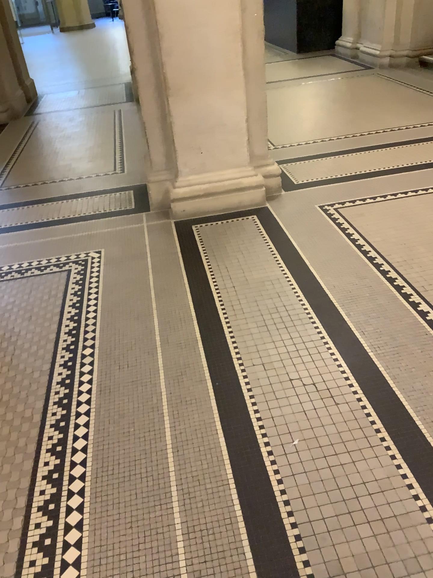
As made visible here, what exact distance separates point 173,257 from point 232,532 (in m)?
1.85

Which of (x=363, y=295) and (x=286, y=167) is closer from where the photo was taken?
(x=363, y=295)

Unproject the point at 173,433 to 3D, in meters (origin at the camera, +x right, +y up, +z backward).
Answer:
(-0.16, -0.59, -1.88)

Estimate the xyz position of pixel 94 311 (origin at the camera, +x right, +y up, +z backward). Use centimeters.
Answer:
(-66, -16, -264)

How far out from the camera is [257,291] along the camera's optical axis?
265 centimetres

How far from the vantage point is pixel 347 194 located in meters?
3.63

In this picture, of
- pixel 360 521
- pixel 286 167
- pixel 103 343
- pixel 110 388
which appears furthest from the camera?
pixel 286 167

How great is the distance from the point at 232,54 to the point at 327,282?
162 cm

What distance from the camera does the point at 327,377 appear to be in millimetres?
2047

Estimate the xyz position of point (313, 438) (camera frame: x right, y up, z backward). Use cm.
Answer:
(36, -58, -179)

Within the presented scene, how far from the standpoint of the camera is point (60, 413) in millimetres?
2016

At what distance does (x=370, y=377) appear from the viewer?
202cm

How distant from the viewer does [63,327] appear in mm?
2537

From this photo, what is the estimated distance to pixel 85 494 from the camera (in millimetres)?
1693

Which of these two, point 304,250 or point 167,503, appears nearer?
point 167,503

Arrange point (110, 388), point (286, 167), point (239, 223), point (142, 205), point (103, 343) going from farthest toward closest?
1. point (286, 167)
2. point (142, 205)
3. point (239, 223)
4. point (103, 343)
5. point (110, 388)

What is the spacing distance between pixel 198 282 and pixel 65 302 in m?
0.77

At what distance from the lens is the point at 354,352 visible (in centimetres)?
216

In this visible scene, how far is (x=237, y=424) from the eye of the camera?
6.17 ft

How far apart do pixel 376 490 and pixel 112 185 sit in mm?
3392

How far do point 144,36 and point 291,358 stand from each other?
7.77ft

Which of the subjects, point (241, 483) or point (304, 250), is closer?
point (241, 483)

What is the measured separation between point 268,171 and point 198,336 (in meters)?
1.75
